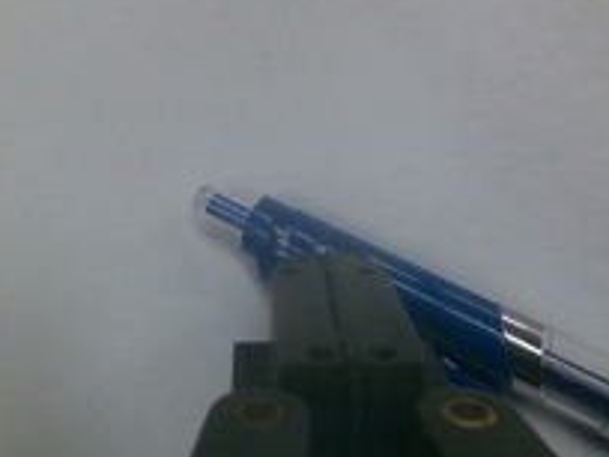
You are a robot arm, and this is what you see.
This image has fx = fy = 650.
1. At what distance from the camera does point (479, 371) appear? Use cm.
9.2
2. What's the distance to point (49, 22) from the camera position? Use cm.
14.3
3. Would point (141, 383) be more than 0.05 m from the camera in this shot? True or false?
True.
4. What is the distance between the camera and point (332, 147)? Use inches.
5.0
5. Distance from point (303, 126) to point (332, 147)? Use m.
0.008
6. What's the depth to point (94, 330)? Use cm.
12.0
